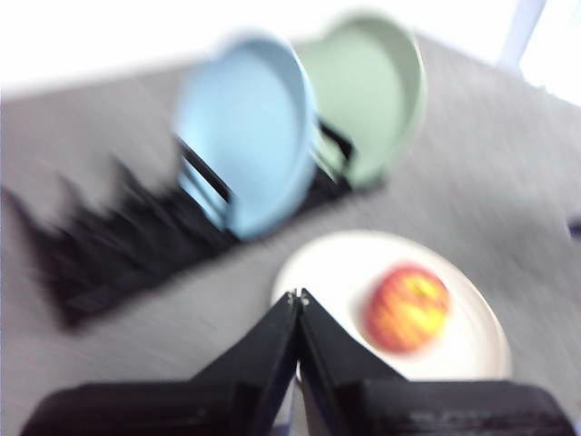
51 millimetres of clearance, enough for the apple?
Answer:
No.
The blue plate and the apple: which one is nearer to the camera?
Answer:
The apple.
